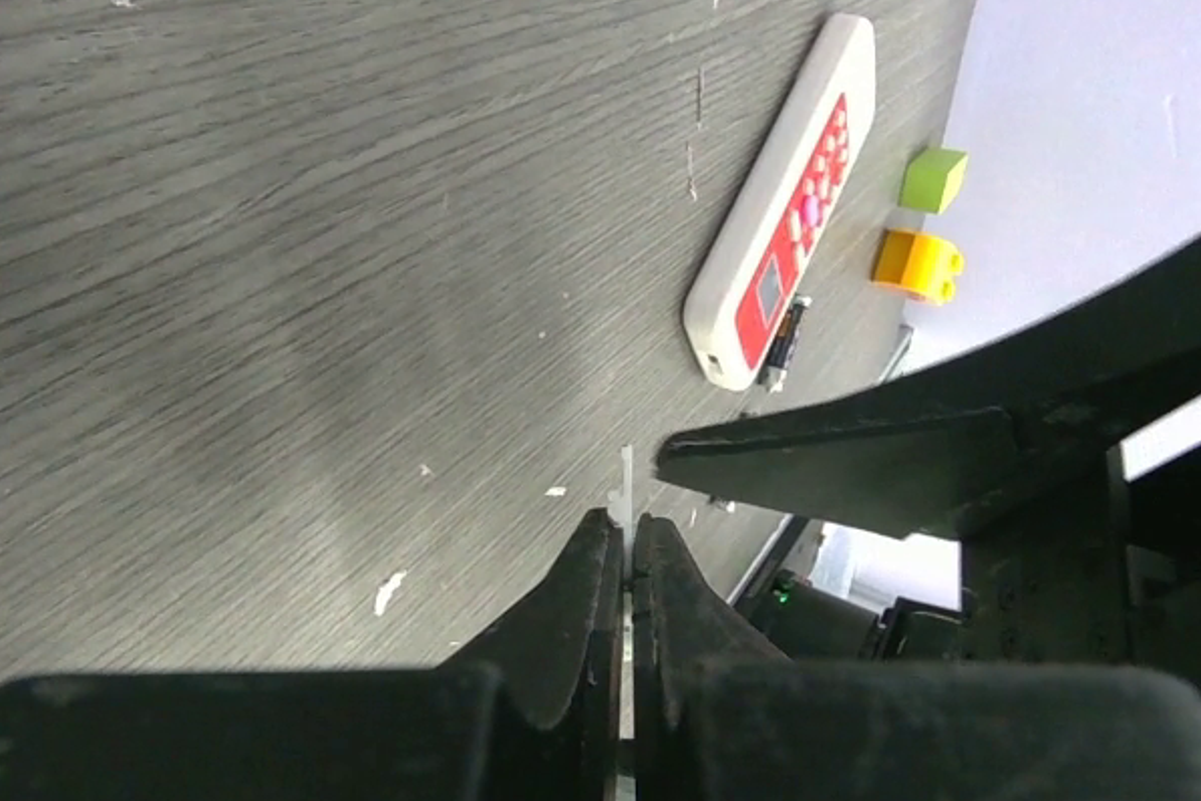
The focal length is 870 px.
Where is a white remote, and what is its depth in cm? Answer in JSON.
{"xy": [777, 220], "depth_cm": 27.9}
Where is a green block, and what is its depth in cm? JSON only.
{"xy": [936, 170], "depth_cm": 50.1}
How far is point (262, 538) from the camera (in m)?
0.148
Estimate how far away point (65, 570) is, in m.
0.117
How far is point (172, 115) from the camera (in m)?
0.110
